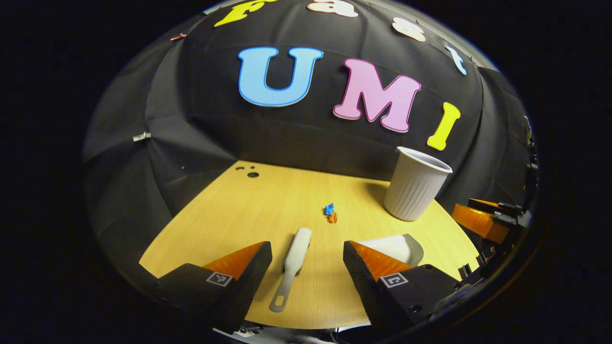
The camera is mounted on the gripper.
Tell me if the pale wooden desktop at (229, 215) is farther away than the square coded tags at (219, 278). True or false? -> true
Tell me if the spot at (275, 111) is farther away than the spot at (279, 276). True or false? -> true
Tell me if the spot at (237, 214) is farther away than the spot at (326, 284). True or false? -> true
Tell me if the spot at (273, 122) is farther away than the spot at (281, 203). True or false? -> true
